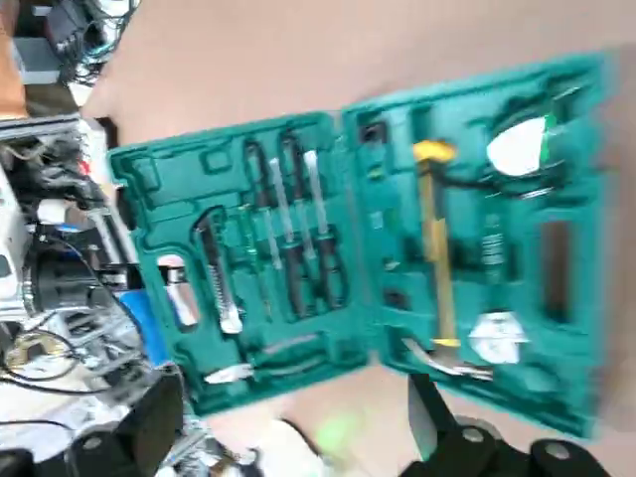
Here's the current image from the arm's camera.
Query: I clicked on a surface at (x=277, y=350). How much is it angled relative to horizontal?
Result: 70°
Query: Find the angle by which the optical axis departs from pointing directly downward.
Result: 49°
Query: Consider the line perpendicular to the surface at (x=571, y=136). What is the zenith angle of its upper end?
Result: 2°
